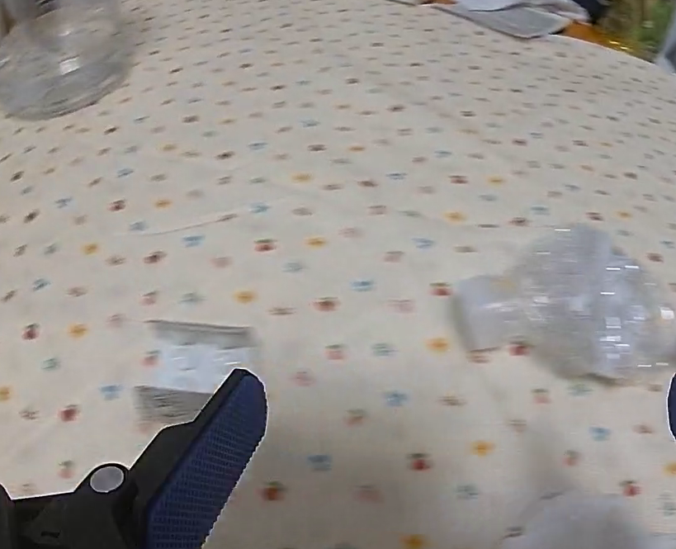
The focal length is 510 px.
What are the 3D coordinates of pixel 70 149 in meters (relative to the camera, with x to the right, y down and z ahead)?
(-0.179, -0.074, 0.291)

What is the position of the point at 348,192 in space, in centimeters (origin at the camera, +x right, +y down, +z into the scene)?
(0.5, -4.5, 27.8)

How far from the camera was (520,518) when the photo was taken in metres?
0.17

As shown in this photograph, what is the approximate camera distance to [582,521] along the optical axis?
16.2 cm

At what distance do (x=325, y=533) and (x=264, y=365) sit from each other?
7.2 centimetres

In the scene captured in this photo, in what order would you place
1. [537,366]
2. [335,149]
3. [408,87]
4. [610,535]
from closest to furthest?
[610,535], [537,366], [335,149], [408,87]

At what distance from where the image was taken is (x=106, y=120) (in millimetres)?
313

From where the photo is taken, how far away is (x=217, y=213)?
0.26 meters

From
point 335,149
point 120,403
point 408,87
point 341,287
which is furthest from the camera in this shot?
point 408,87

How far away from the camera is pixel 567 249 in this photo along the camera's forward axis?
0.20m

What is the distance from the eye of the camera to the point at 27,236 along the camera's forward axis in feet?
0.79

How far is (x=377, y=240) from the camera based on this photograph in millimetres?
256

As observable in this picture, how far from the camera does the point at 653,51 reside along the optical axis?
49.5 cm

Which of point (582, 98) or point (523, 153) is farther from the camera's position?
point (582, 98)

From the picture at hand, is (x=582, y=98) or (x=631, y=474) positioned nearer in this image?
(x=631, y=474)

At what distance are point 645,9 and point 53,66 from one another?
0.61 meters

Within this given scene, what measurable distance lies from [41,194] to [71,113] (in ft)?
0.29

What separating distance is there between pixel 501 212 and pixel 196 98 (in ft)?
0.73

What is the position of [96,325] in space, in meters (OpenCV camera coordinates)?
(-0.110, 0.024, 0.210)

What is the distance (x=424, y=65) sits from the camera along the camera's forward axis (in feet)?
1.31

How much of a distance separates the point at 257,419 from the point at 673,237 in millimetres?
291

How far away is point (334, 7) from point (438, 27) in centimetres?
11.0

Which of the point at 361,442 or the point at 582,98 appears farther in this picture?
the point at 582,98
